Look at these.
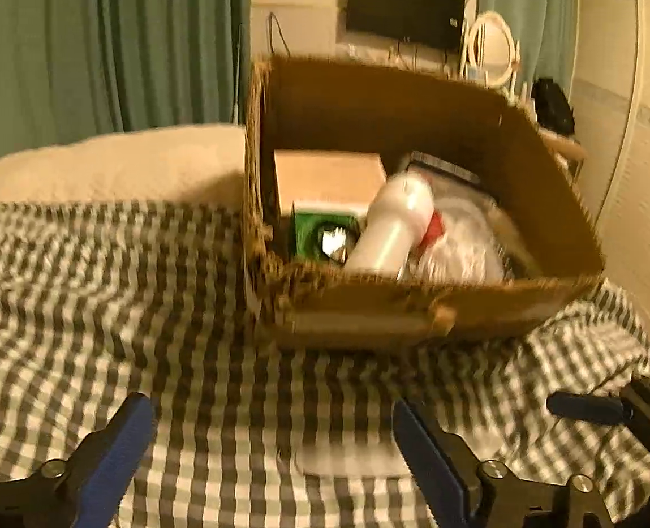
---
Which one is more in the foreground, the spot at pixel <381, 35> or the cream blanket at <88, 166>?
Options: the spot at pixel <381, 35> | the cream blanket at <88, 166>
the cream blanket at <88, 166>
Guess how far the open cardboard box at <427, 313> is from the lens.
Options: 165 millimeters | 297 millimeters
165 millimeters
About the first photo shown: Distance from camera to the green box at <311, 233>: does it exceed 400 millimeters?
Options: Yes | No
No
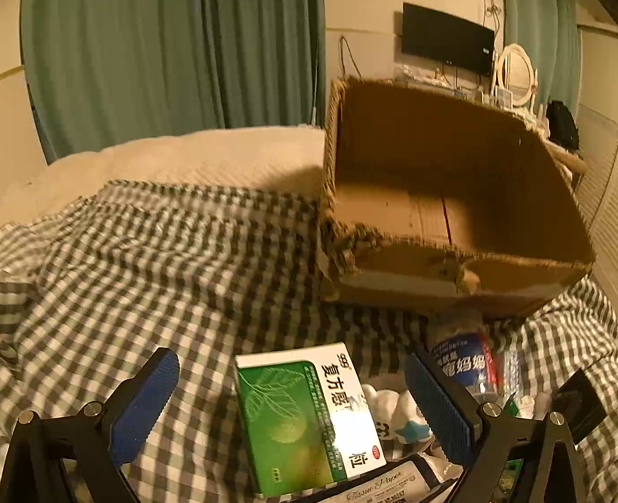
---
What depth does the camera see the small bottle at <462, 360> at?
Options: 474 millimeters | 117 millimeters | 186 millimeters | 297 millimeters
186 millimeters
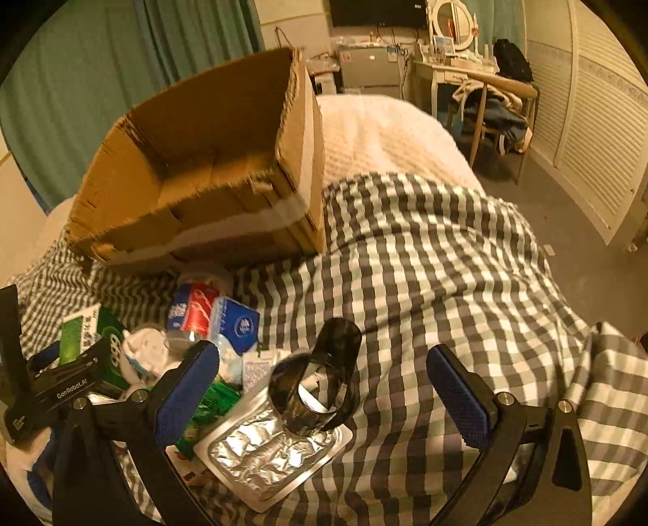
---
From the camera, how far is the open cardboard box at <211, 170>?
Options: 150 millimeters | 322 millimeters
322 millimeters
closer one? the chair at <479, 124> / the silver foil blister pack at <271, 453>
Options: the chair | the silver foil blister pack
the silver foil blister pack
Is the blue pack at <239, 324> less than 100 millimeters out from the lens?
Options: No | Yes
No
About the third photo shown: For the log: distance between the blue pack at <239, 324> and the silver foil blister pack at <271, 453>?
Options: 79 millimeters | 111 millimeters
111 millimeters
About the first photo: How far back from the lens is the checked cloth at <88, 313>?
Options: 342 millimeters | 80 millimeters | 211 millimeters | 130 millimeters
211 millimeters
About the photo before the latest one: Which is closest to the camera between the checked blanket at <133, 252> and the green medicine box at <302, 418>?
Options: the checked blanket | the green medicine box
the green medicine box
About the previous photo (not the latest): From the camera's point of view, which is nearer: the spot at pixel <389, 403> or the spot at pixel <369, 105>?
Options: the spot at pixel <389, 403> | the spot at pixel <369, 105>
the spot at pixel <389, 403>
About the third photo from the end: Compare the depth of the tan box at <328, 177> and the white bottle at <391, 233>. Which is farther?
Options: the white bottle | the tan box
the tan box
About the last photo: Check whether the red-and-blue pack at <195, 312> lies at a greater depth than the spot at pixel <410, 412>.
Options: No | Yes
Yes
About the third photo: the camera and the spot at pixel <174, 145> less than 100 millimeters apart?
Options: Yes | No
No
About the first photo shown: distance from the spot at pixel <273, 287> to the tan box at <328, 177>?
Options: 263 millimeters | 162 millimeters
162 millimeters
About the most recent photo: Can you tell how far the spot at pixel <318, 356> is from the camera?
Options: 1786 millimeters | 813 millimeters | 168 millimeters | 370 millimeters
168 millimeters
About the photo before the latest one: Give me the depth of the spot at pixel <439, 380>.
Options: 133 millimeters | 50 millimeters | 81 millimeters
81 millimeters
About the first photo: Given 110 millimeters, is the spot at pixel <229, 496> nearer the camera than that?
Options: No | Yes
No
